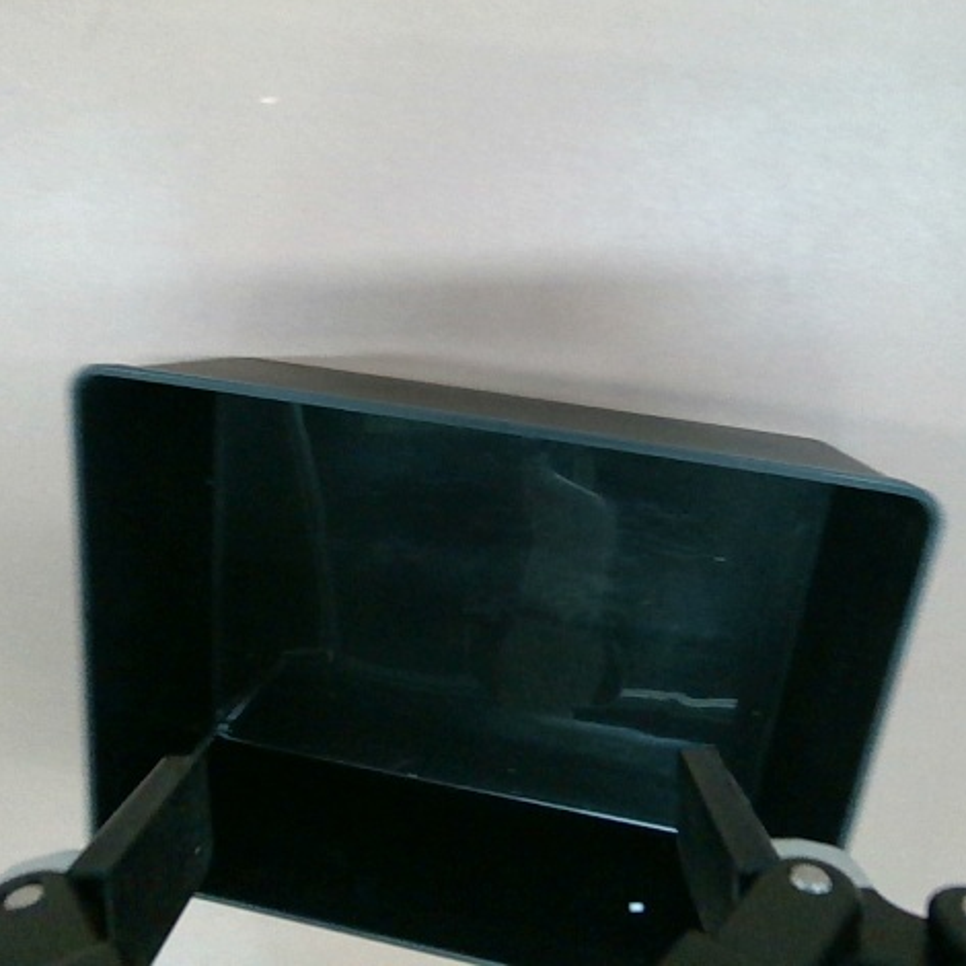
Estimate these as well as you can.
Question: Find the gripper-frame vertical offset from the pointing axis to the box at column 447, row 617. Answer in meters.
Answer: down 0.046

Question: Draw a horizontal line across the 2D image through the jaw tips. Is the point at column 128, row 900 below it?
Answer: yes

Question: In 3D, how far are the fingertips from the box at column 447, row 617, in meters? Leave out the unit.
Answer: 0.263

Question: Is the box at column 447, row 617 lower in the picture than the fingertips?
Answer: no

